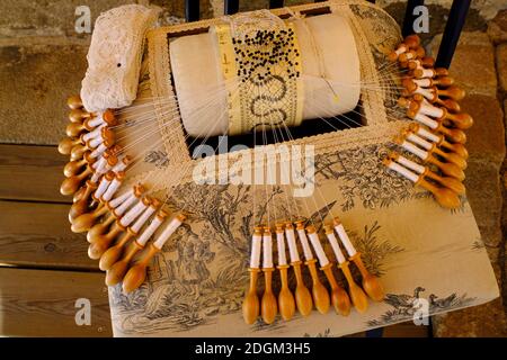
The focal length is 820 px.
distance from camera to the wooden bobbin at (254, 279)? (Unit: millimetres)
833
Width of the row of wooden bobbin at (108, 203) please. (Unit: millimetres)
81
How wide do my fingers need to spread to hold the finished lace piece? (Unit: millimetres)
57
From where this photo was taken, how far away is the finished lace piece? (Unit: millimetres)
872
Determine whether the cream colored cloth at (314, 59) or the finished lace piece is larger by longest dimension.
cream colored cloth
How wide must the gripper open to fit around the white thread at (256, 251)? (Unit: millimetres)
8
